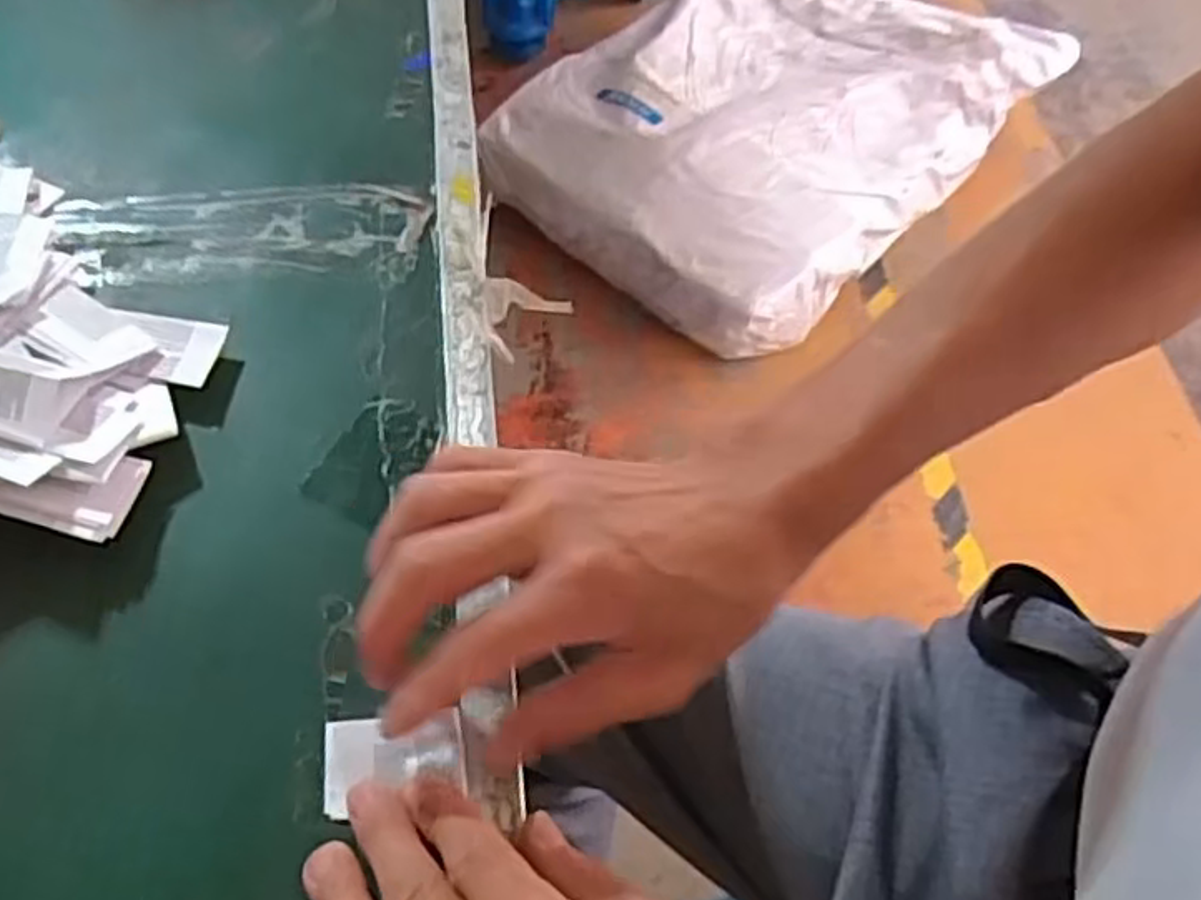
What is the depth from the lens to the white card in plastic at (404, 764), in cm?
36.0
